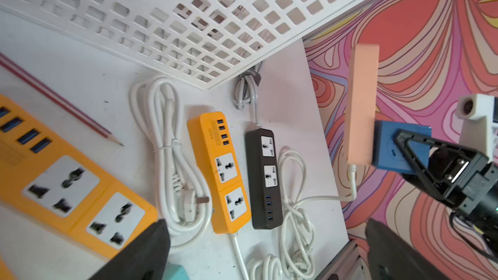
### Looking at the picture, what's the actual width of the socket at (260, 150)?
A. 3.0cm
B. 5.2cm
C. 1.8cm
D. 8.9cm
B

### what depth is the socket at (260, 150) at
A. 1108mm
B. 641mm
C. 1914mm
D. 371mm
D

